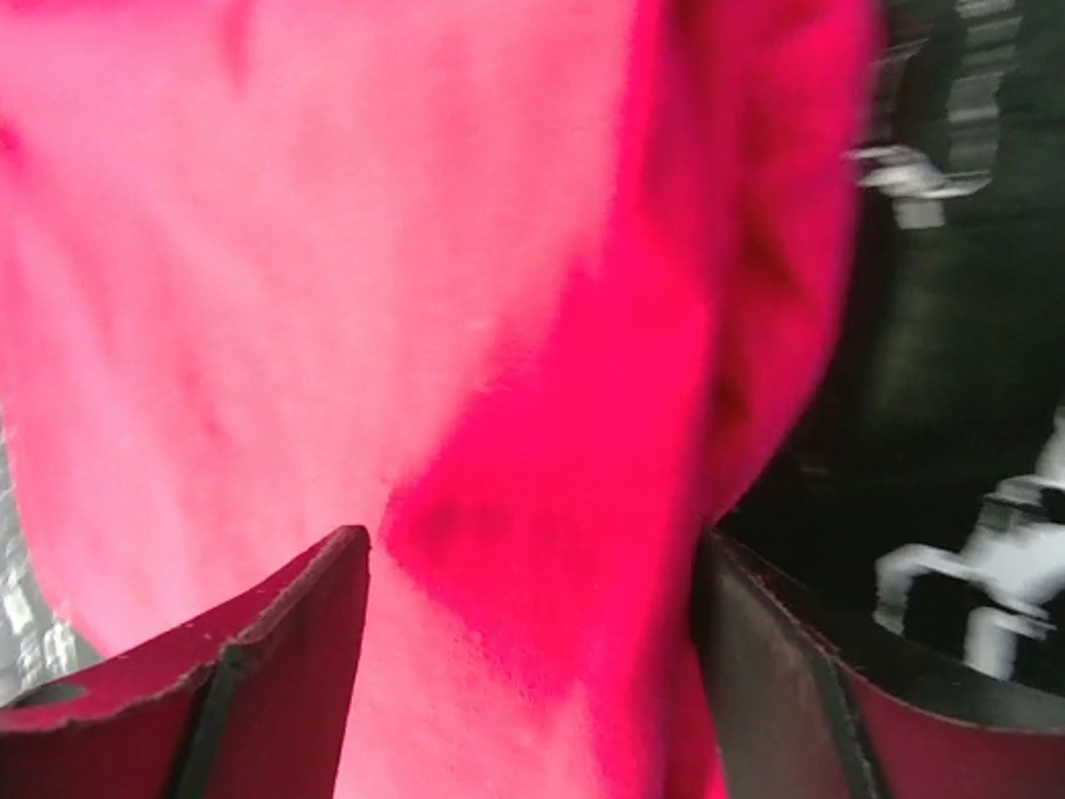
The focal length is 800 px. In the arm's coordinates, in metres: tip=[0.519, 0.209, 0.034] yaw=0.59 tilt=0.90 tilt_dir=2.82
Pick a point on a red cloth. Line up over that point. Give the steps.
Red cloth: at (438, 242)
Spot straight below the gripper: (526, 540)
Offset right in the image ~ -0.011 m
Offset up in the image ~ 0.054 m
Image right, in the arm's axes = (cos(yaw), sin(yaw)) = (cos(0.59), sin(0.59)) = (0.831, 0.556)
Image up, in the arm's axes = (-sin(yaw), cos(yaw)) = (-0.556, 0.831)
Move = offset right * image right + offset up * image up = -0.011 * (0.831, 0.556) + 0.054 * (-0.556, 0.831) = (-0.039, 0.039) m
Target = tip + move = (0.519, 0.209) + (-0.039, 0.039) = (0.480, 0.248) m
Distance to move = sqrt((-0.039)**2 + 0.039**2) = 0.055 m
Lined up before moving (within 0.02 m)? 0.055 >= 0.02, so no
